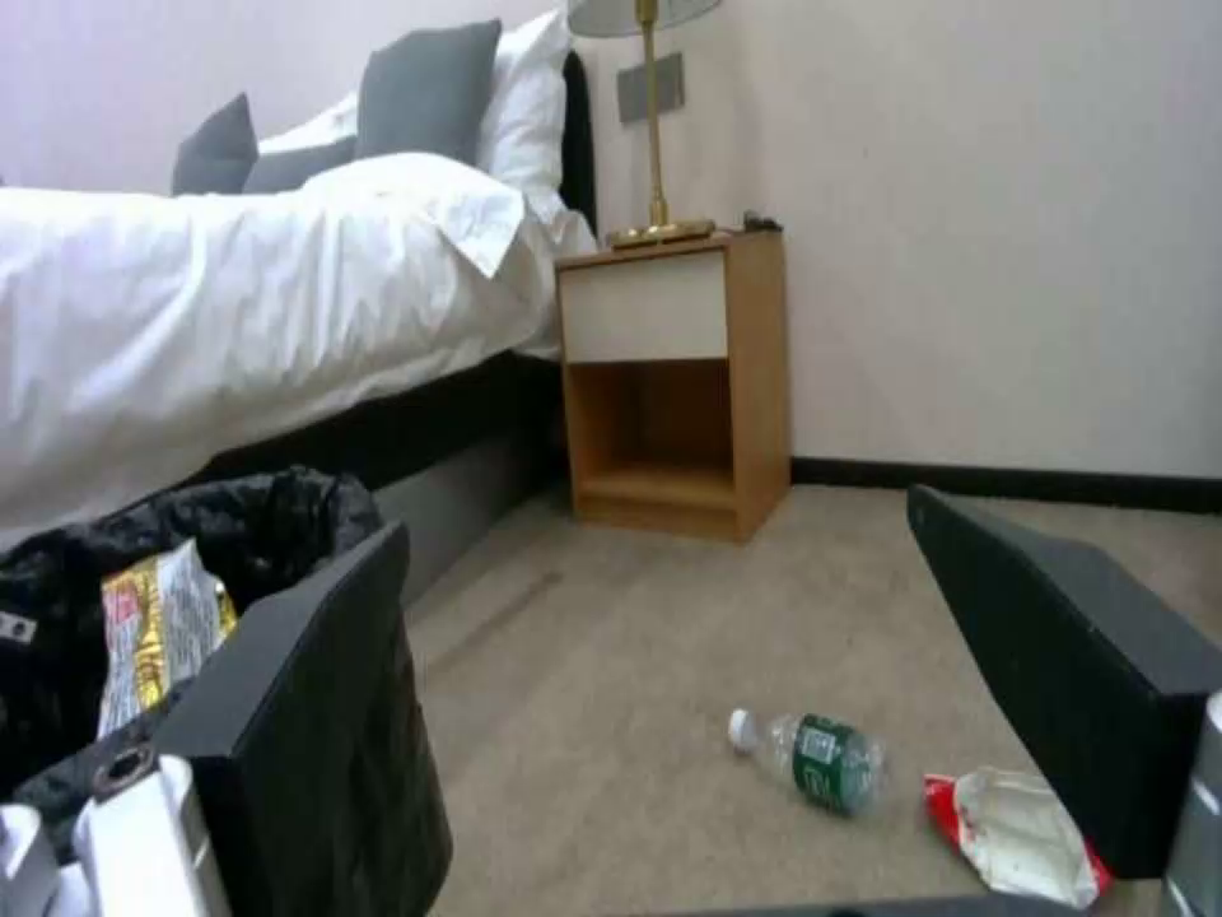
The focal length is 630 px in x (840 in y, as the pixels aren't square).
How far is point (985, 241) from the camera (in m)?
1.184
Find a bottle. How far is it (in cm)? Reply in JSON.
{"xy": [821, 755], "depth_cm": 61.9}
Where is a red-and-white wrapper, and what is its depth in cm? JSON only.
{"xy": [1007, 823], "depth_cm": 54.8}
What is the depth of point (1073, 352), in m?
1.142
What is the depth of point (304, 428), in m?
0.934
